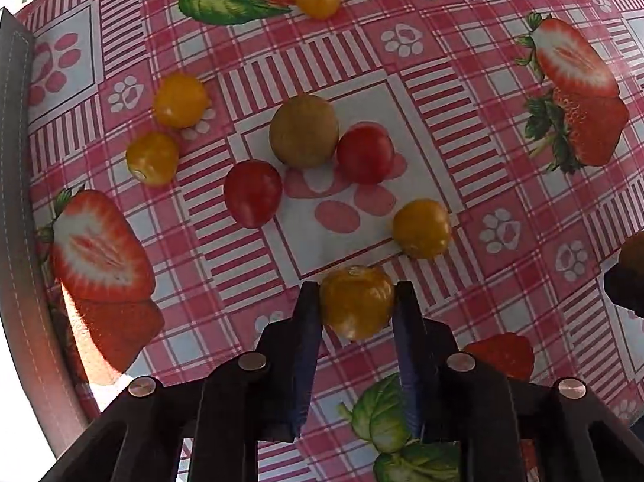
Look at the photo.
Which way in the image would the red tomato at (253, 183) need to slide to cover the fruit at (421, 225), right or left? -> Right.
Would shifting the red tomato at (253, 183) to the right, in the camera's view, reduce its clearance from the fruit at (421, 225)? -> Yes.
